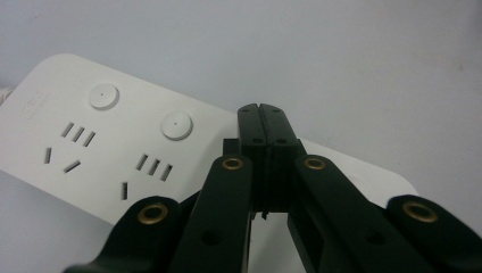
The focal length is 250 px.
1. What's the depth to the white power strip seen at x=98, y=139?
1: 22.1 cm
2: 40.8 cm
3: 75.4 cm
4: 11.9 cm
4: 11.9 cm
